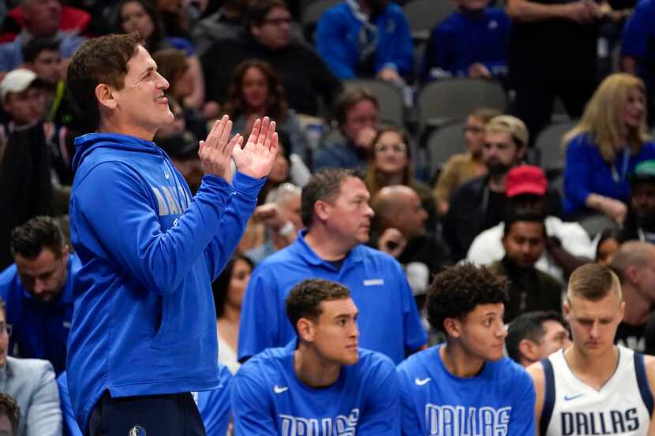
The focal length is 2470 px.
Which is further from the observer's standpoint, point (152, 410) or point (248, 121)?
point (248, 121)

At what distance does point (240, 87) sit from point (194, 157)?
2.25m

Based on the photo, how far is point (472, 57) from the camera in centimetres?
2117

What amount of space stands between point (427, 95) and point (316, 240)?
889 centimetres

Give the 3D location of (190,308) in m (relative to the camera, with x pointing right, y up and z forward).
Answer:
(-0.35, -0.23, 6.27)

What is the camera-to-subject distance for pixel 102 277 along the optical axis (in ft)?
20.4

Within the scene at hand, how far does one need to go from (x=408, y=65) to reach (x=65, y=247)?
1054cm

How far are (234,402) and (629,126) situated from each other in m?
7.40

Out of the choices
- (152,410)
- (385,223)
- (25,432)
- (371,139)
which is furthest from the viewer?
(371,139)

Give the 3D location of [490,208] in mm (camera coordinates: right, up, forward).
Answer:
(1061, 62, 16078)

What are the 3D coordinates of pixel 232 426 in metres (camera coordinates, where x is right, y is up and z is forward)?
(-0.44, -0.96, 11.43)

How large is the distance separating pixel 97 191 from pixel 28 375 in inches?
155

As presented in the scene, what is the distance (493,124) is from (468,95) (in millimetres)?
3551

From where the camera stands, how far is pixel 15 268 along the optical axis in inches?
472

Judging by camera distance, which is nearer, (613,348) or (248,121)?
(613,348)

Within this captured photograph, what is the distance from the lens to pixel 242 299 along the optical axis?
12.9 m

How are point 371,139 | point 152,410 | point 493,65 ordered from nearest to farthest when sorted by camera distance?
point 152,410, point 371,139, point 493,65

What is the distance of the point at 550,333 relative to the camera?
11766mm

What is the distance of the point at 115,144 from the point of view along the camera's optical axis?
637 centimetres

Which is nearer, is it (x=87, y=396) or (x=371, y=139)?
(x=87, y=396)

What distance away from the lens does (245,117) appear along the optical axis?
17.5 meters

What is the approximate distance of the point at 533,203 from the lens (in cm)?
1546

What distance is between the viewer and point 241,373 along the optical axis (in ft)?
33.5
